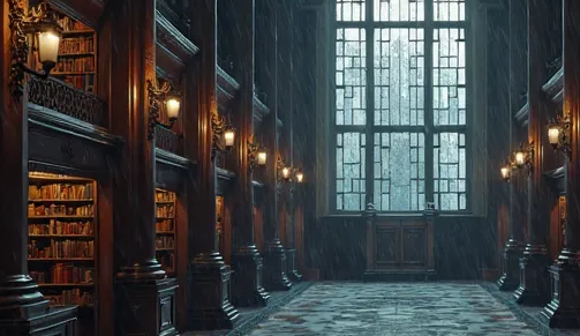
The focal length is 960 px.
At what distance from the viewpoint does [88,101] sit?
11.6m

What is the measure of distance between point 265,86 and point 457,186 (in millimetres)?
7678

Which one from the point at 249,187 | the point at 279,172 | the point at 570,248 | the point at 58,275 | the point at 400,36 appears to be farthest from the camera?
the point at 400,36

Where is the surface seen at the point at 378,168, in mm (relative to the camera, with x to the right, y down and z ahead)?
(2642, 1, 28327)

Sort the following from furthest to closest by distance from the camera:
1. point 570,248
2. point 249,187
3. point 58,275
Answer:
point 249,187, point 570,248, point 58,275

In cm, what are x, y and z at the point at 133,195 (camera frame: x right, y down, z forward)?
(-196, 34, 1229)

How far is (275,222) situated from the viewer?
23054mm

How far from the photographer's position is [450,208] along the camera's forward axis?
1095 inches

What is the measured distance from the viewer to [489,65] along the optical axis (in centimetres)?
2739

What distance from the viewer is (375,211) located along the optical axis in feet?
89.4

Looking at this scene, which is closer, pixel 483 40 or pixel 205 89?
pixel 205 89

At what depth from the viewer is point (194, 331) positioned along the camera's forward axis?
15.4 meters

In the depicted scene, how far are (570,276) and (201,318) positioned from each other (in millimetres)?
5927

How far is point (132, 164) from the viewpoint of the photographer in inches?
481

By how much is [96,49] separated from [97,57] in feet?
0.39

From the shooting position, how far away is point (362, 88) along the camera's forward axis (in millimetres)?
28634

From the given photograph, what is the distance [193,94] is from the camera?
15682mm

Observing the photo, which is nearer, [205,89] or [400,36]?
[205,89]

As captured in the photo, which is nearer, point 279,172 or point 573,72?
point 573,72

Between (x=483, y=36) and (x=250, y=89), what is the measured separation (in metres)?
10.6

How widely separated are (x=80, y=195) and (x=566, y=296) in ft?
25.4

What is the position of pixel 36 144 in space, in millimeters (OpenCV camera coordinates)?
(-2488, -232, 9723)

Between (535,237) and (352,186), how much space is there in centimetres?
970
